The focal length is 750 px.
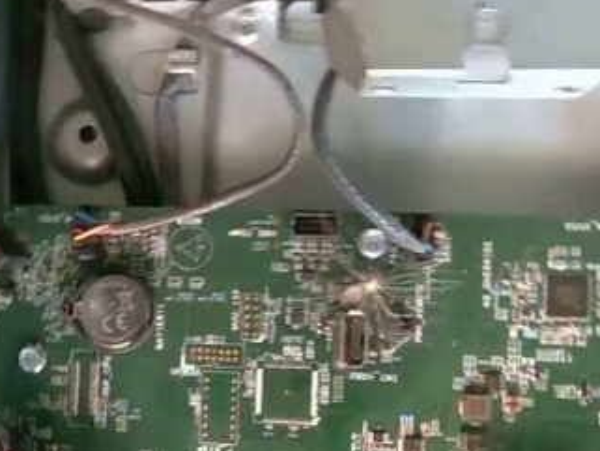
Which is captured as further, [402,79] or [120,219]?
[120,219]

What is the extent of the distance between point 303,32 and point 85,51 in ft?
0.219

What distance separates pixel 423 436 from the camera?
0.204 meters

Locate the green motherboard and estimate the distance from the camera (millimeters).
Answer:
(333,407), 204 millimeters

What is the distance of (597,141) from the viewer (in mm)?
233

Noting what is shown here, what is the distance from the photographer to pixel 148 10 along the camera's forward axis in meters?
0.210

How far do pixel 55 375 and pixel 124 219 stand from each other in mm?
48

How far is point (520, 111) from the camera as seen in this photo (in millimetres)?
234

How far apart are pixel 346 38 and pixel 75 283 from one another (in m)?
0.108

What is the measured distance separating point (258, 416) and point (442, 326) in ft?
0.182

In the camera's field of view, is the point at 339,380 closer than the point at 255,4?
Yes

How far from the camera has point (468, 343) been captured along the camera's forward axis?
0.683 ft

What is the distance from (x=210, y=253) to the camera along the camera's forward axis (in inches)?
8.23

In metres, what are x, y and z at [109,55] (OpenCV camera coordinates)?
(-0.060, -0.053, 0.235)

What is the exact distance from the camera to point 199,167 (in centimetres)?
22.9

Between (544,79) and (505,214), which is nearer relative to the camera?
(544,79)

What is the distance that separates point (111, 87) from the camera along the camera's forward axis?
228 millimetres

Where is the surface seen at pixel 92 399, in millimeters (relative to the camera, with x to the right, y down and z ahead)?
(-58, 49, 201)
